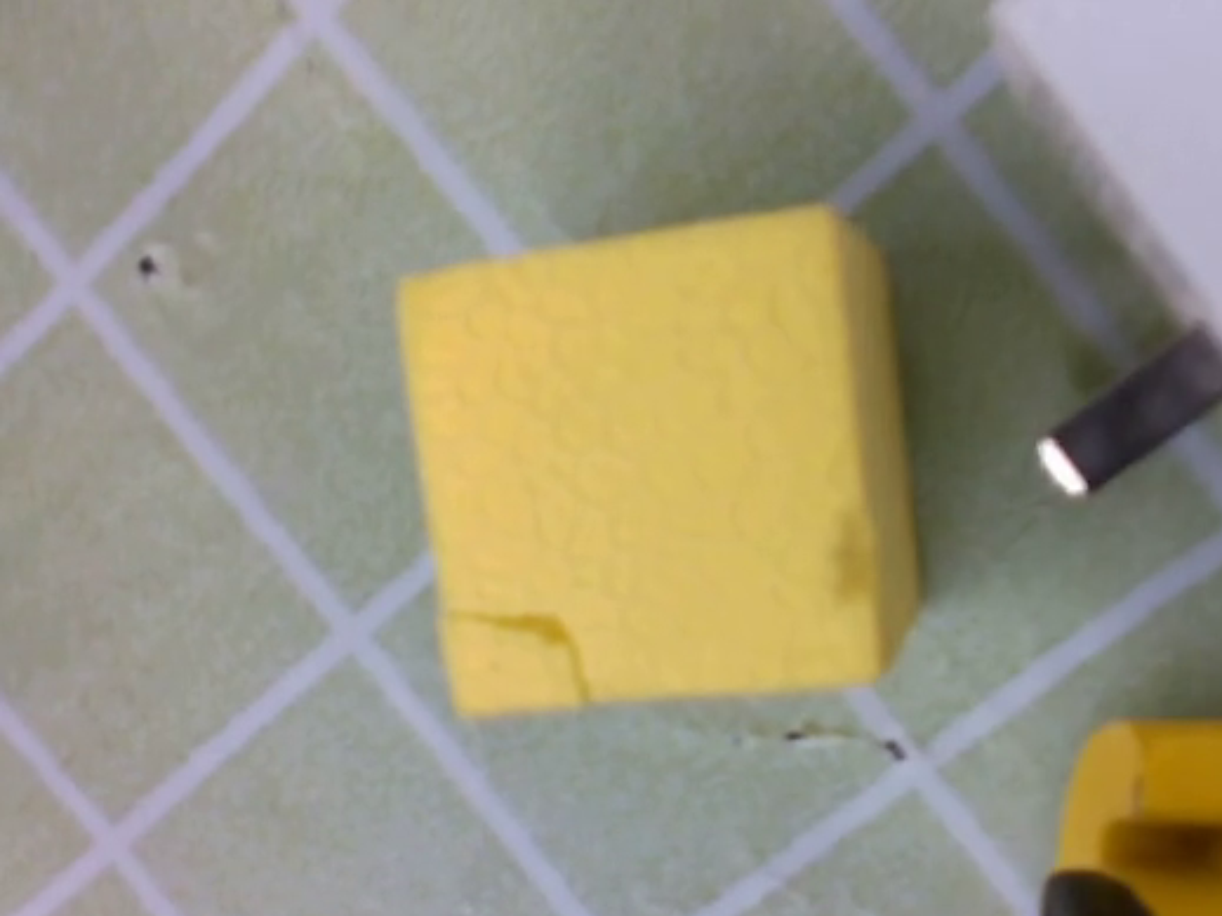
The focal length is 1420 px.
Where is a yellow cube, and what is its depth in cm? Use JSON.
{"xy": [655, 413], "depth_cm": 10.6}
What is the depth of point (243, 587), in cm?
15.4
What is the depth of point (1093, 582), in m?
0.14
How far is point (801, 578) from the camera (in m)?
0.10
